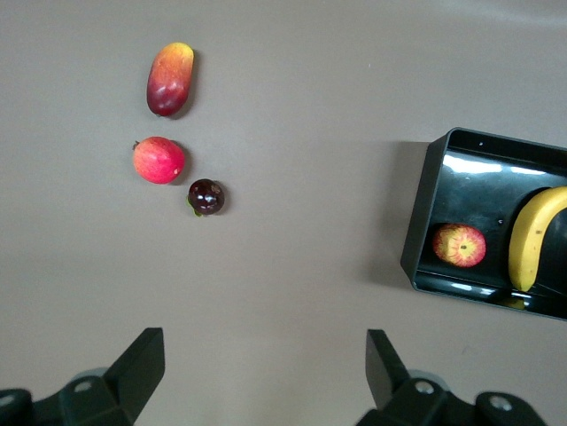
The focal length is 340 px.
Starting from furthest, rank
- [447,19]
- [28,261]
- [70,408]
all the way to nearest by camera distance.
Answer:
[28,261] > [447,19] > [70,408]

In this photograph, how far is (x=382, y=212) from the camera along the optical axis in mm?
597

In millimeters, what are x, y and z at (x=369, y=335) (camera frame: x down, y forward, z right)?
(50, 143, 35)

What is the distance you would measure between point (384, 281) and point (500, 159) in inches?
11.23

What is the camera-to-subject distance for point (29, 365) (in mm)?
668

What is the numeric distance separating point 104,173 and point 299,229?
36.6 centimetres

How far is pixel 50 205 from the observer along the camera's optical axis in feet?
2.06

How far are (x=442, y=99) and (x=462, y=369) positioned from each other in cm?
47.9

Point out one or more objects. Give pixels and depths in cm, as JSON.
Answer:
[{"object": "apple", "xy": [460, 246], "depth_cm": 53.1}, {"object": "tray", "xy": [423, 222], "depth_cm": 51.3}, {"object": "banana", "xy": [532, 235], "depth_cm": 54.8}]

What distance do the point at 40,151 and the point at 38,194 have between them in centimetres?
8.0

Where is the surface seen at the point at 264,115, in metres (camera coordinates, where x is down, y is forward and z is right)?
(-0.173, 0.588, -0.038)

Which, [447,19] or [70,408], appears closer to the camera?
[70,408]

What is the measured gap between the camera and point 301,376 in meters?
0.64

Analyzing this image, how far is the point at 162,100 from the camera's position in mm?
550

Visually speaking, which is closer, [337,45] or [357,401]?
[337,45]

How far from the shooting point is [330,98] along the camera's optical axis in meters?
0.58

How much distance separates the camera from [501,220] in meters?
0.59

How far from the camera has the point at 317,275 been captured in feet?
2.02
